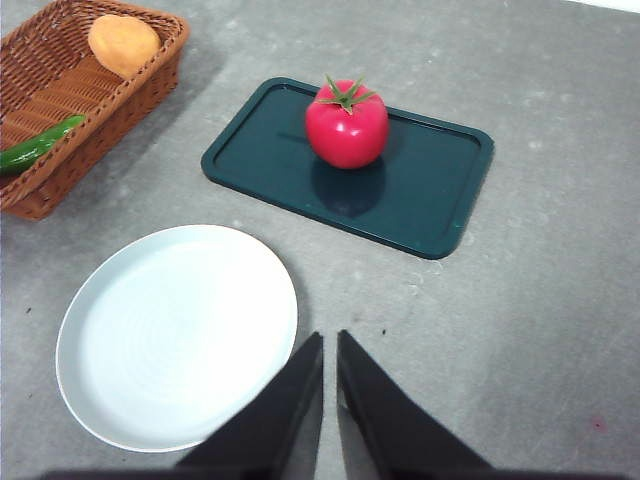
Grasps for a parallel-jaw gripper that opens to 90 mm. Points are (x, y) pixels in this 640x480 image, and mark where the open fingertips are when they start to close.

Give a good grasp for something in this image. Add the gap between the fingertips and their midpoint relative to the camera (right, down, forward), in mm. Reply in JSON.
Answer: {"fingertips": [[299, 131], [394, 128]], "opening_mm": 90, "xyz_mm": [18, -103, 427]}

